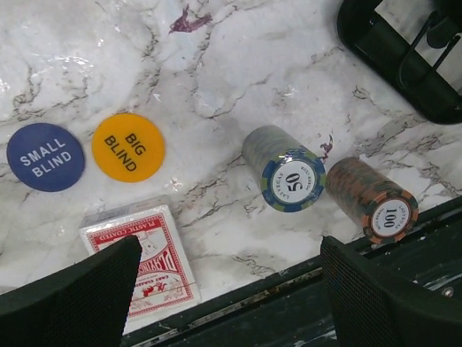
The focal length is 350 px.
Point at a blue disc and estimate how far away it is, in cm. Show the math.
Location: (44, 154)
Opposite edges: (7, 157), (84, 157)
Apparent size = 84 - 7 = 77 px
Physical size ~ 4.9 cm
Depth = focal length * physical size / apparent size = 350 * 4.9 / 77 = 22.3 cm
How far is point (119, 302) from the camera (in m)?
0.12
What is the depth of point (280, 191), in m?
0.20
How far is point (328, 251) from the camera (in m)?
0.13
